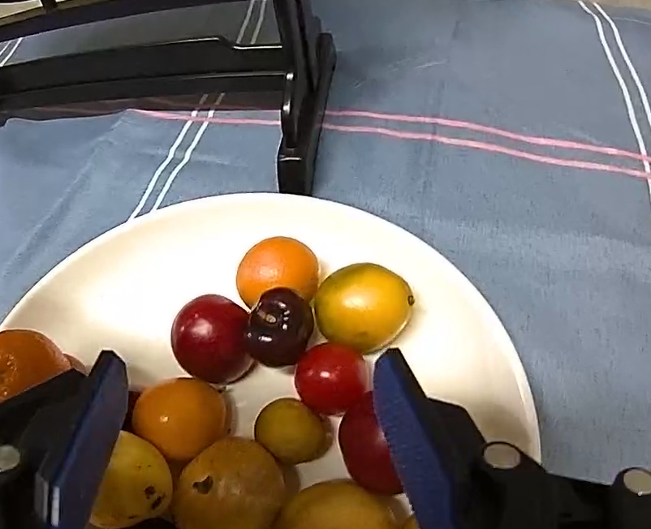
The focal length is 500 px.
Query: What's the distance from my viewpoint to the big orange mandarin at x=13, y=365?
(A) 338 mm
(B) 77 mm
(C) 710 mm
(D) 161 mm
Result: D
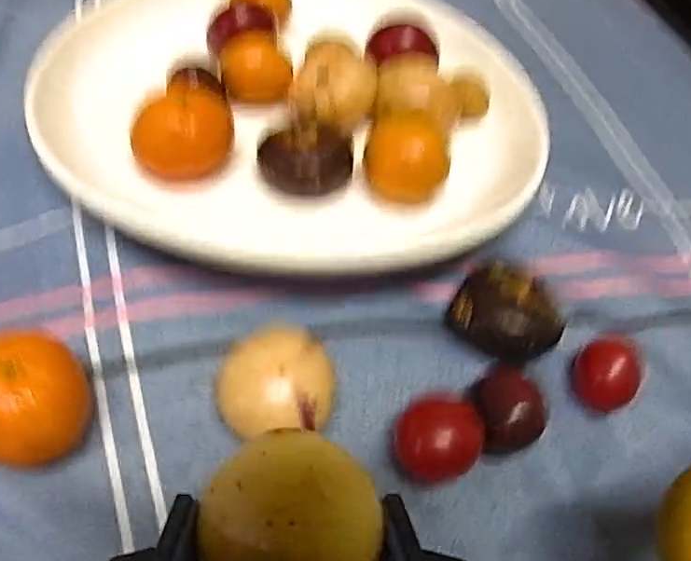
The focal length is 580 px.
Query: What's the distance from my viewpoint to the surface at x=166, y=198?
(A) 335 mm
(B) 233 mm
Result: B
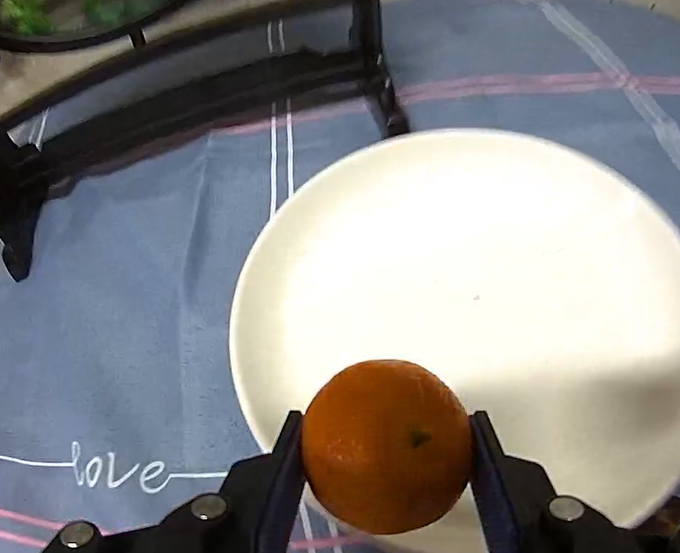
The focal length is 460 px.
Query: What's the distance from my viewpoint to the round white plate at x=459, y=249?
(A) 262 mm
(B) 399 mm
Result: A
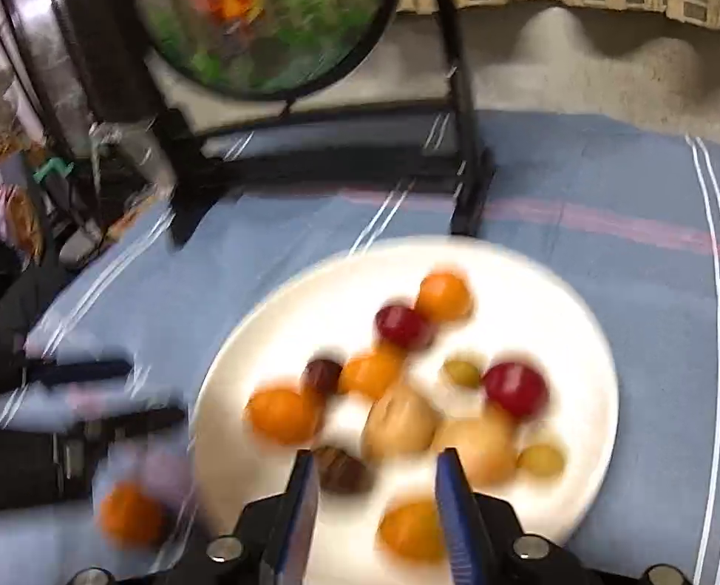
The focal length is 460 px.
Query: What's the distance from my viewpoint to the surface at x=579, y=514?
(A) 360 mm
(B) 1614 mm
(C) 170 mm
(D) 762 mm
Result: C
